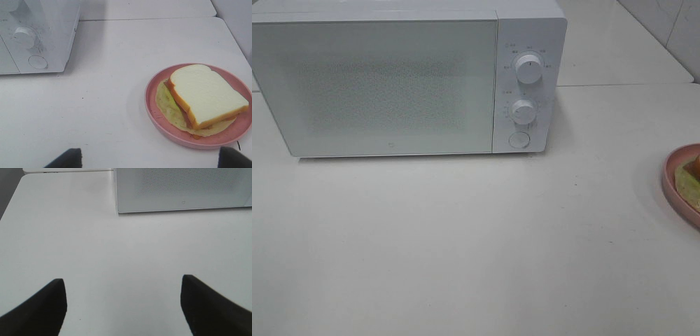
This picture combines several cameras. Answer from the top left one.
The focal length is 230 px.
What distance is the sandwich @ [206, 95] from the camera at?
Around 41.5 centimetres.
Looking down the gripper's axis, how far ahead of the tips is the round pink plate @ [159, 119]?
Around 30.3 centimetres.
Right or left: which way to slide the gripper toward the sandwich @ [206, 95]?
Right.
